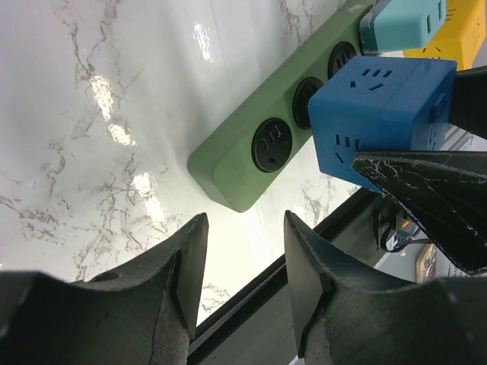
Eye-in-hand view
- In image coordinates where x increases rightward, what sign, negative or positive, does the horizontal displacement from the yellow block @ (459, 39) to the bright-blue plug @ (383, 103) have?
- negative
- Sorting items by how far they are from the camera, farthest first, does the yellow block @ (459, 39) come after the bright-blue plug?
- no
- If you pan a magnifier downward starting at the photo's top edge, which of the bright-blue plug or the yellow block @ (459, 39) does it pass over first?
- the yellow block
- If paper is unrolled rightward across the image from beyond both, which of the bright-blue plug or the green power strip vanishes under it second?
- the bright-blue plug
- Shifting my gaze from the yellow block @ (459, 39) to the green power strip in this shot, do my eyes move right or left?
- left
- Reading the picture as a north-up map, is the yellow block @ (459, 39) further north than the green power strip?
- yes
